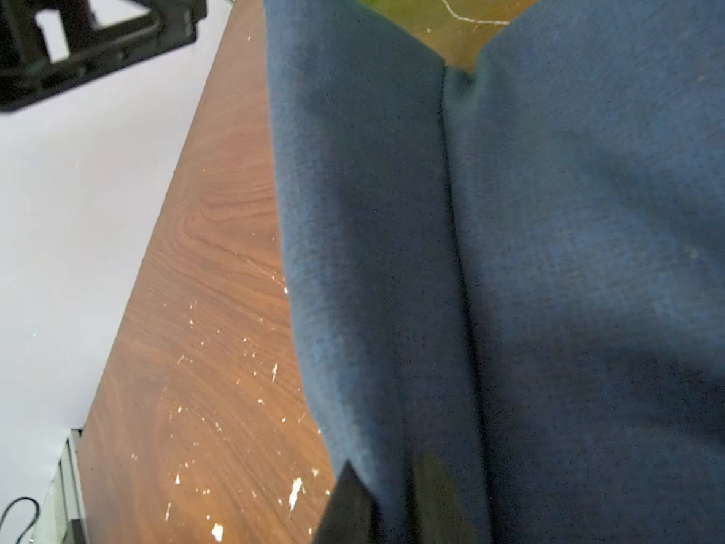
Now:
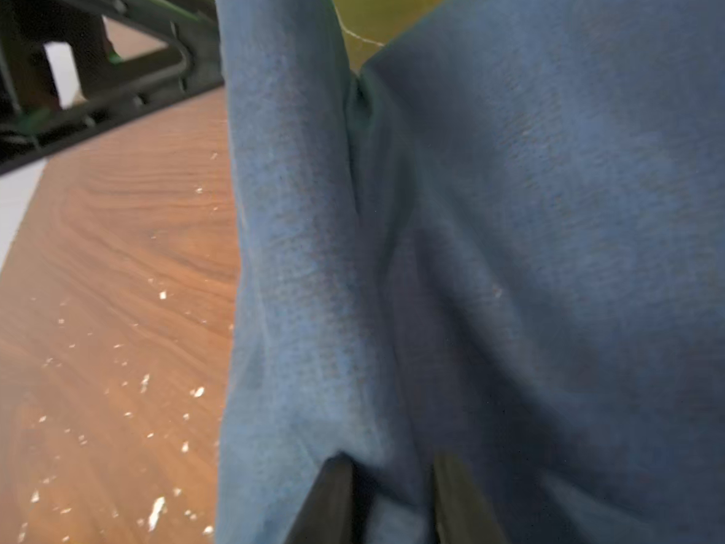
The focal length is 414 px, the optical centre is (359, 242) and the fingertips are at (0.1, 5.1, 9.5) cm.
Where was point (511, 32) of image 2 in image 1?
out of view
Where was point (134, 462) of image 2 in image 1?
[269, 445]
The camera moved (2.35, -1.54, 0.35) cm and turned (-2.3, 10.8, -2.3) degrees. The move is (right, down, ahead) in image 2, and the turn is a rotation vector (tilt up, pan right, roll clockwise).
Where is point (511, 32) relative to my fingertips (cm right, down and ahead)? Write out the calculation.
Same point in image 1: out of view, so can't triangulate
Estimated depth ≈ 14.1 cm
Right of the camera ≈ 5.1 cm
Down from the camera ≈ -6.7 cm
Offset = (right, down, depth) - fingertips = (5.1, -6.7, 14.1) - (0.1, 5.1, 9.5) = (5.0, -11.8, 4.6) cm
Would closing now pinch that exact spot? no
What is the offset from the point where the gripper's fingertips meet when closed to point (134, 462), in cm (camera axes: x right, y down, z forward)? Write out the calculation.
Same point in image 1: (269, 445)
Lens distortion: small
With the camera's turn undone = (269, 445) rotated by (2.3, -10.8, 2.3) degrees = (177, 431)
Shift in x = 177 - 134 = 43 px
Pixels from centre = 177 - 359 = -182 px
Depth = (focal length × move right - pixels from centre × move ahead) / shift = (414 × 2.35 - (-182) × 0.35) / 43 = (972.9 - (-63.7)) / 43 = 1036.6 / 43 = 24.1 cm
Right of the camera ≈ -13.2 cm
Down from the camera ≈ 12.0 cm
Offset = (right, down, depth) - fingertips = (-13.2, 12.0, 24.1) - (0.1, 5.1, 9.5) = (-13.3, 6.9, 14.6) cm
Would closing now pinch that exact spot? no
